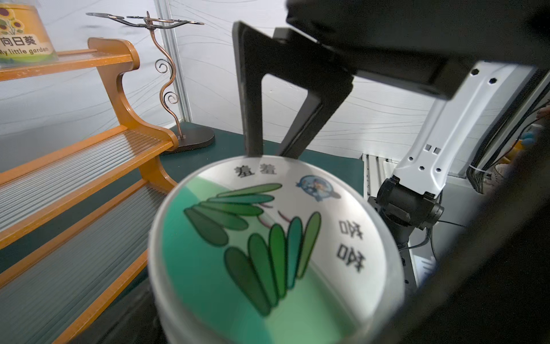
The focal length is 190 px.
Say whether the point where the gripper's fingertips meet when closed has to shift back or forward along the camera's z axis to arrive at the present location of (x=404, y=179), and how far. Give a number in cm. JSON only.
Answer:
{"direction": "forward", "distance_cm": 21.5}

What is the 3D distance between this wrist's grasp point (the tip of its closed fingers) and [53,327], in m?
0.379

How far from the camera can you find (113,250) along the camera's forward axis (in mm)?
351

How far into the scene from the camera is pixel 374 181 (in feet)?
1.777

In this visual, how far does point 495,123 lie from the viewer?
472 mm

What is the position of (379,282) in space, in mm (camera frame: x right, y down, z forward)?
(35, 35, 62)

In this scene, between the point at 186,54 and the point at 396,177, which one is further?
the point at 186,54

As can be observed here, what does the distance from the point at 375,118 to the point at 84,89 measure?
0.814 metres

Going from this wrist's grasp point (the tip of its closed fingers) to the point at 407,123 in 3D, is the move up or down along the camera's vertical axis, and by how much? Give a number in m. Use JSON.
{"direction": "up", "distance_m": 0.167}

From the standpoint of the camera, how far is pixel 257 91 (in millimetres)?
93

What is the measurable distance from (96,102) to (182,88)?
0.976 feet

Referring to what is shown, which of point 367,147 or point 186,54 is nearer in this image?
point 367,147

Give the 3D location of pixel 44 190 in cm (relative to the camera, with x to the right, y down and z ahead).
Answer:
(-30.9, 3.1, 26.1)

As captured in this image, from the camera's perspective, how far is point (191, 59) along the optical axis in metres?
0.705

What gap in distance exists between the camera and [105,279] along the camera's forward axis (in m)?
0.314

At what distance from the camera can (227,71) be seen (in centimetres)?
68.0

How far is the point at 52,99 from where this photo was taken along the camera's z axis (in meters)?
0.455

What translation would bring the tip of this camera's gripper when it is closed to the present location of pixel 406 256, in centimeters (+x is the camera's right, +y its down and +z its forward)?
(24.9, 10.7, 26.2)

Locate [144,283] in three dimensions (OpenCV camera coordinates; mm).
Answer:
(-51, 44, 77)

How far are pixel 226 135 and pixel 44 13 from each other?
1.597 ft

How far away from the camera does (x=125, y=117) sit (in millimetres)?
383

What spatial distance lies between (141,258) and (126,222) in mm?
119

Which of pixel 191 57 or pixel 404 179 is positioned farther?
pixel 191 57

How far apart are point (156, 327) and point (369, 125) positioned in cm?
65.8

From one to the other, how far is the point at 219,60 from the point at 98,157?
0.491m

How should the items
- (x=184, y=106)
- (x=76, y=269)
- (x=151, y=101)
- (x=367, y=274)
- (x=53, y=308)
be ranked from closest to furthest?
1. (x=367, y=274)
2. (x=53, y=308)
3. (x=76, y=269)
4. (x=151, y=101)
5. (x=184, y=106)

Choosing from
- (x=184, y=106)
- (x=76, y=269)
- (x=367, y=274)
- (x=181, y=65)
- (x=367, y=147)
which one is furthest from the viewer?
(x=184, y=106)
